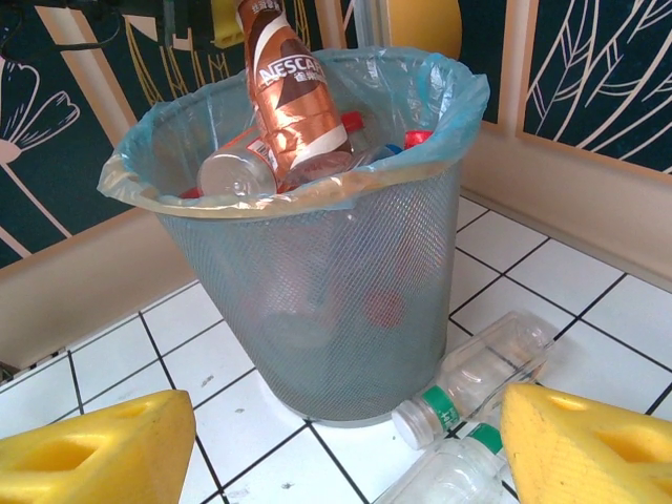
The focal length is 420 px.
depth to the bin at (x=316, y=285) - 26.4 centimeters
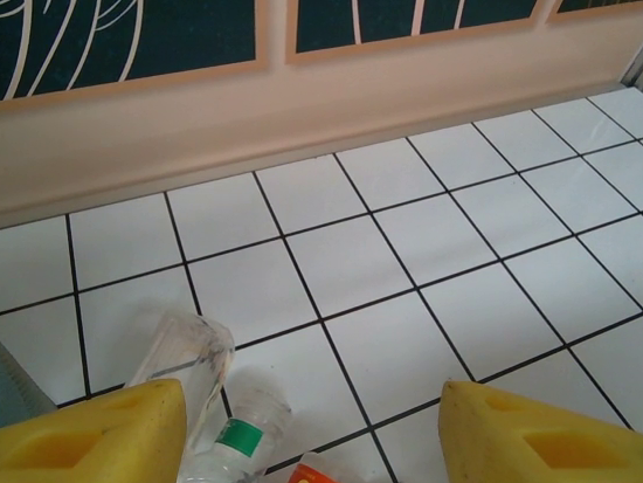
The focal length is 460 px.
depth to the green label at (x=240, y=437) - 30.9 centimeters
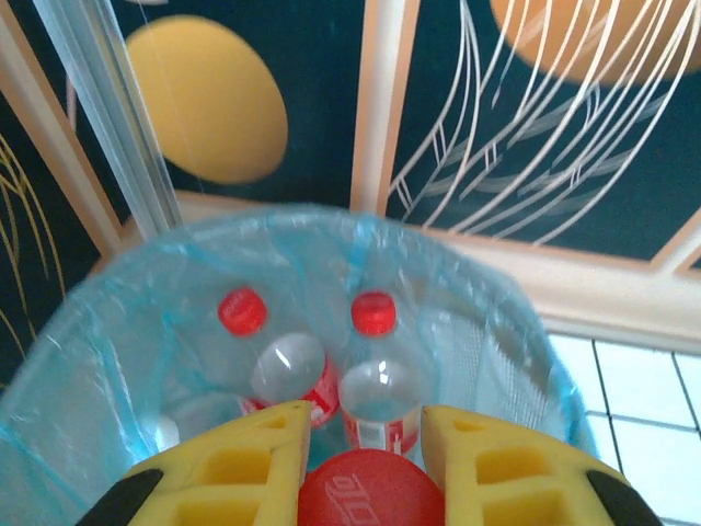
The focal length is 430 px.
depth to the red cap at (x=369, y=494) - 6.0 centimeters
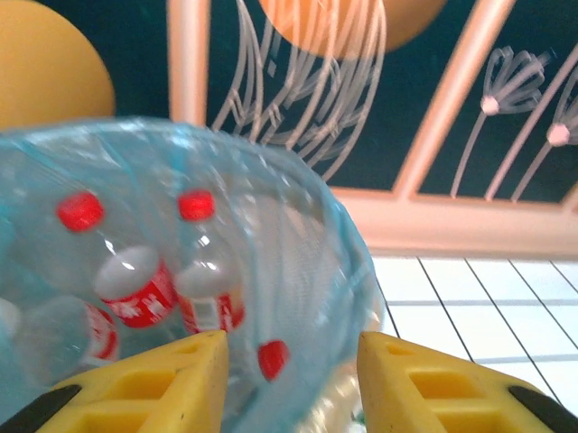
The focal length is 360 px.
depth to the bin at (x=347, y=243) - 21.1 centimeters
